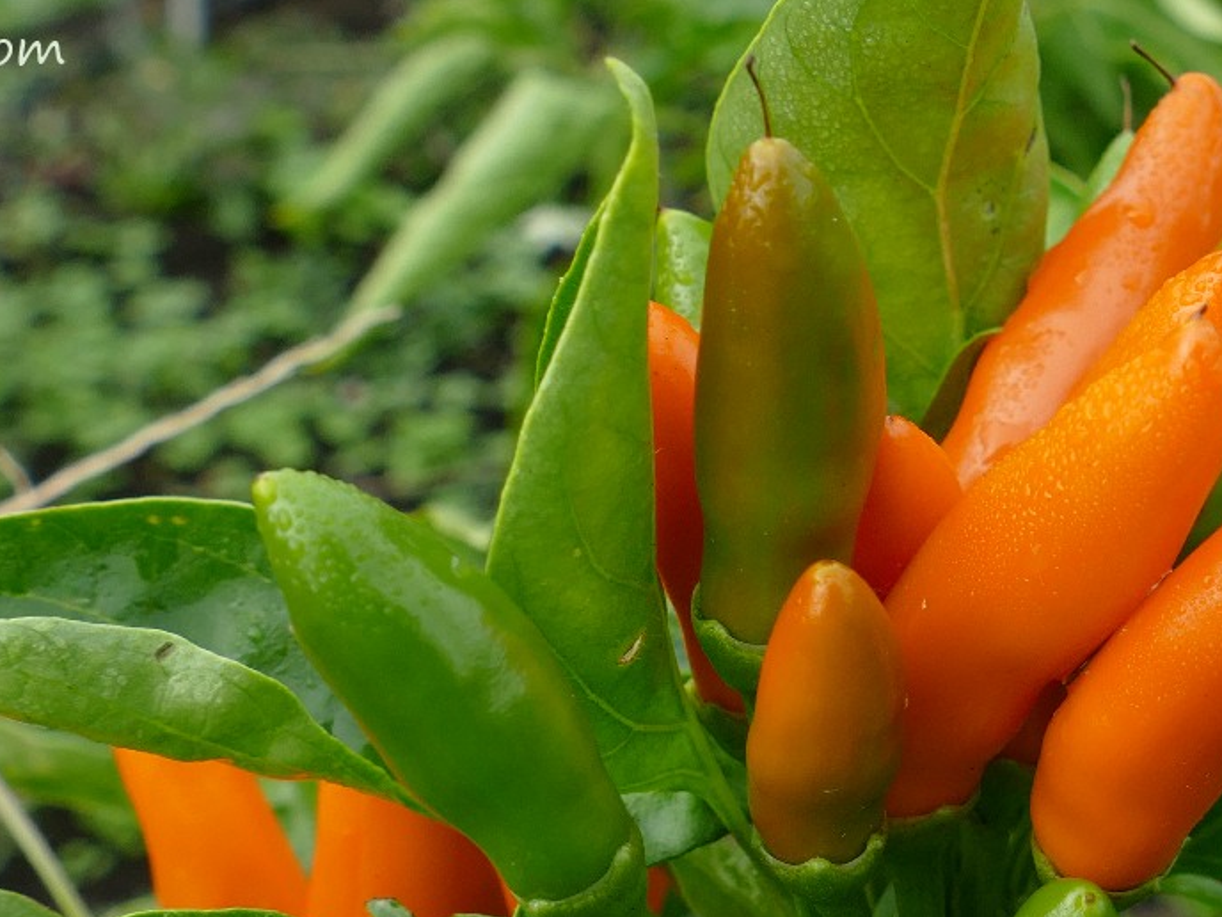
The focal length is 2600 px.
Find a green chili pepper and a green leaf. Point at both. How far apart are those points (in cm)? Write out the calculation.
Green chili pepper: at (782, 393), depth: about 23.8 cm
Green leaf: at (599, 502), depth: about 24.0 cm
Offset across the image: about 1.9 cm
Depth offset = 24.0 - 23.8 = 0.2 cm
Straight-line distance = sqrt(offset across the image^2 + depth offset^2) = sqrt(1.9^2 + 0.2^2) = 1.9 cm
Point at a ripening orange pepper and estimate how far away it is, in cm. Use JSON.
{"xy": [1052, 555], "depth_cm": 24.2}
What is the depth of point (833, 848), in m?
0.255
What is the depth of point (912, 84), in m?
0.278
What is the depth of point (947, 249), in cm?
29.2
